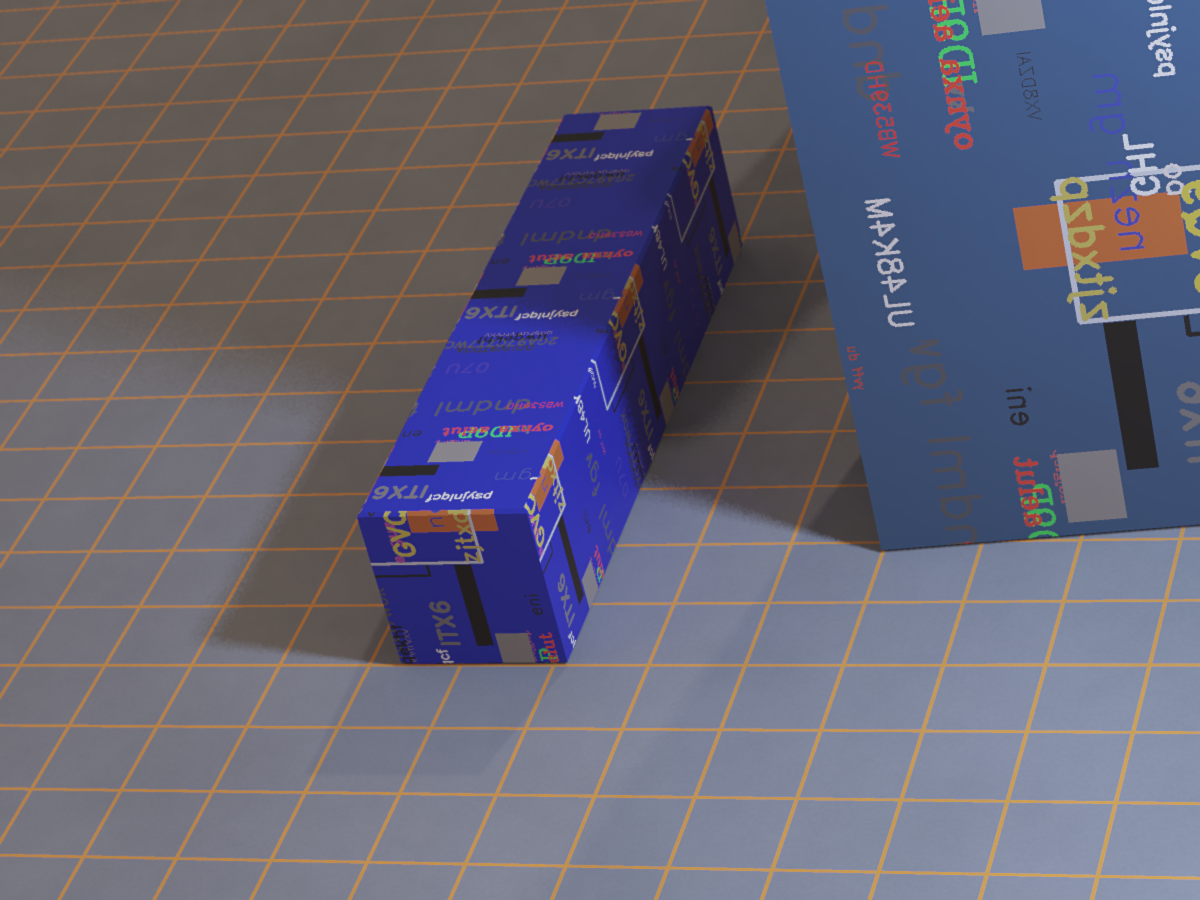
- From the camera, how far is the box at (553,392)? (Unit: centimeters) Round it. Say it as you would aloud.
- eighty-three centimetres
- Could you estimate how far the spot at pixel (675,818) is from the camera? (Unit: centimeters) Round it. Say it as you would aloud.
- seventy-seven centimetres
- Work out how far the spot at pixel (810,260) is from the camera's viewpoint. (Unit: centimeters) Round it. Say it as you would aloud.
- ninety-four centimetres
- Of the spot at pixel (797,194) and the spot at pixel (379,565), which lies nearer to the camera?
- the spot at pixel (379,565)
- Camera-to-spot at pixel (881,264) range? (Unit: centimeters) Round it. Say it as you would aloud.
- seventy-nine centimetres
- Please report the distance between the lens and the spot at pixel (597,168). (Unit: centimeters) Round it. Say it as you would aloud.
- ninety-one centimetres
- Camera-to-spot at pixel (1149,504) range? (Unit: centimeters) Round it. Say it as you would aloud.
- eighty-one centimetres
- How far would I have to move to get from the box at (553,392) to the spot at pixel (379,565) in a straight line? (Unit: centimeters) Round it. Say it as you would aloud.
- six centimetres
